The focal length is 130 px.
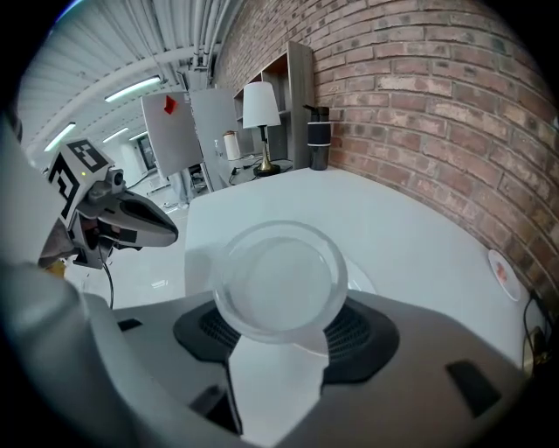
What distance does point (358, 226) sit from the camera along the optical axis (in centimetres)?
23.6

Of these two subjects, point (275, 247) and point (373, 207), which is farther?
point (373, 207)

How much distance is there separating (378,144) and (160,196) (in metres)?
3.811

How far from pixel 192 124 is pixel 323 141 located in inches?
54.87

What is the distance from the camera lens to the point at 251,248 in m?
0.075

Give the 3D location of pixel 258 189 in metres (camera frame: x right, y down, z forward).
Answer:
(-0.068, -0.097, 0.395)

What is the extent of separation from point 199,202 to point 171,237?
24.7 cm

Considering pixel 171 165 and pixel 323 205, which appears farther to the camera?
pixel 171 165

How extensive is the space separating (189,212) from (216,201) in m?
0.079

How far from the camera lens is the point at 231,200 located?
13.73 inches

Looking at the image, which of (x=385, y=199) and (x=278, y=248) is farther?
(x=385, y=199)

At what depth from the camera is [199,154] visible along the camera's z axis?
47.81 inches

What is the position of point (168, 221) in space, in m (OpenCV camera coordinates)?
(-0.164, 0.001, 0.158)

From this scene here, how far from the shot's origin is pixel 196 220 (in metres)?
0.287

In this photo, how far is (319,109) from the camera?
37.8 cm

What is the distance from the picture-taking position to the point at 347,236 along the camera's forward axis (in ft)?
0.712

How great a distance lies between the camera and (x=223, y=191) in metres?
0.410

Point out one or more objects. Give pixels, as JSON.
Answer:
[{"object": "wall", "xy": [420, 95]}, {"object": "clear cup", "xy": [280, 279]}]
